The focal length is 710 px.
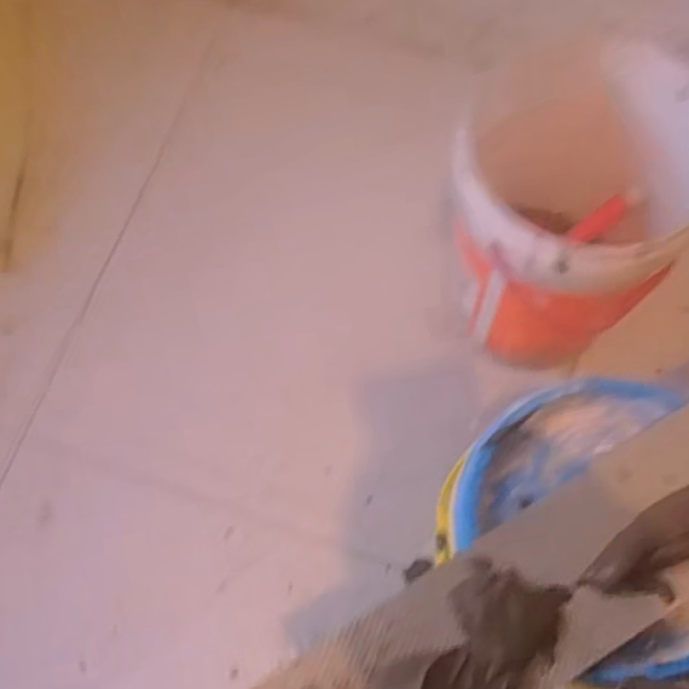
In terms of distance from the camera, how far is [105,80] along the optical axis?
4.307 ft

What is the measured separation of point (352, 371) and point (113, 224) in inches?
18.90

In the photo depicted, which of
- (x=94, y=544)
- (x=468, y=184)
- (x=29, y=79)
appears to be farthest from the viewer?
(x=29, y=79)

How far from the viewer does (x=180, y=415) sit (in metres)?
1.128

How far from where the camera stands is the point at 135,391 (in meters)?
1.145

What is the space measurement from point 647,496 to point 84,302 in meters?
0.892

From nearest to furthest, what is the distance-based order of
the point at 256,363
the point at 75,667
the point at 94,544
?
the point at 75,667, the point at 94,544, the point at 256,363

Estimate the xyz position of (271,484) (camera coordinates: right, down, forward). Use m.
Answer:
(-0.111, 0.215, 1.039)

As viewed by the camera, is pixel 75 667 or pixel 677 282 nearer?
pixel 75 667

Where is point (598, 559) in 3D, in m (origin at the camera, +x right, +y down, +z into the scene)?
(0.233, 0.201, 0.630)

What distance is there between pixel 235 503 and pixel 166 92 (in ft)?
2.393

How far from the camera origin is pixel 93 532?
3.386ft

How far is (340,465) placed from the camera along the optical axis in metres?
1.025

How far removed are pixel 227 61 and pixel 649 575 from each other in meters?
1.110

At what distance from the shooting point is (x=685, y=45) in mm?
1116

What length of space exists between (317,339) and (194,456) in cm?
26.7

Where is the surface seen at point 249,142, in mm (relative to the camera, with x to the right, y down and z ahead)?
(-172, -343, 1348)

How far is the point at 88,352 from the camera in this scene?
1144 millimetres

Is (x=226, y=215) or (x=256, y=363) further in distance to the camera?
(x=226, y=215)

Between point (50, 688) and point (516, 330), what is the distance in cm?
81.2

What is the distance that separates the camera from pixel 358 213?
1.374 meters

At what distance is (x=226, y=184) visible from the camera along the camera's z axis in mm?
1330

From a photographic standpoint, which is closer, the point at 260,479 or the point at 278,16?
the point at 260,479
